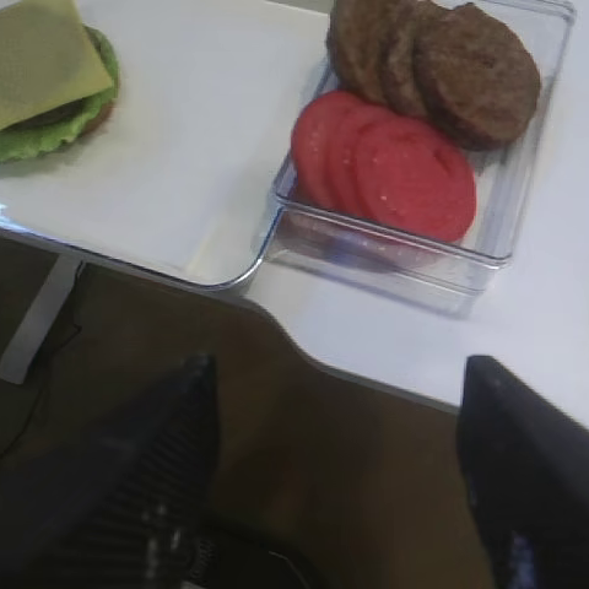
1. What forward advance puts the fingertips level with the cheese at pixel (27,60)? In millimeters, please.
about 302mm
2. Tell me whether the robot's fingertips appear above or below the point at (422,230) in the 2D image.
below
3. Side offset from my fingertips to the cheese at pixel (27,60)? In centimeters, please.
left: 19.5cm
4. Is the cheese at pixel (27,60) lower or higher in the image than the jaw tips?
higher
